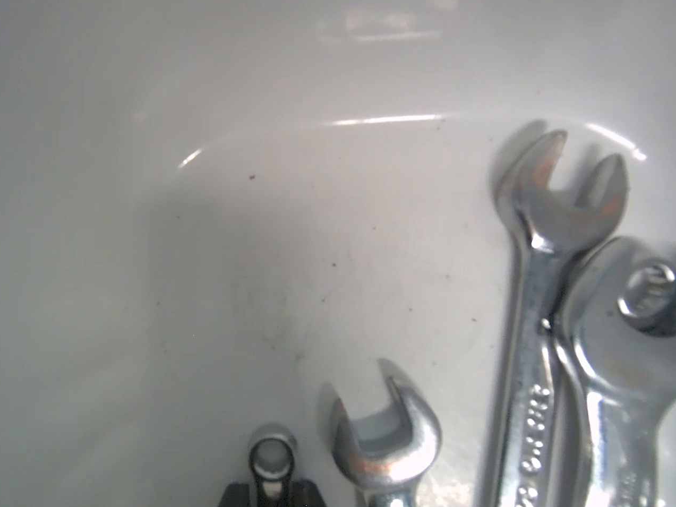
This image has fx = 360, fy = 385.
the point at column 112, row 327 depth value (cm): 8.2
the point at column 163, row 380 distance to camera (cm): 8.4
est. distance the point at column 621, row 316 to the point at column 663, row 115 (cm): 4.5
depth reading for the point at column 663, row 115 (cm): 10.1
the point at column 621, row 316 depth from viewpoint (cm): 10.2
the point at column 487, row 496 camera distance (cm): 9.9
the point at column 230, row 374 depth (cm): 8.7
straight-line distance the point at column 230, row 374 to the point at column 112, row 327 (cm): 3.3
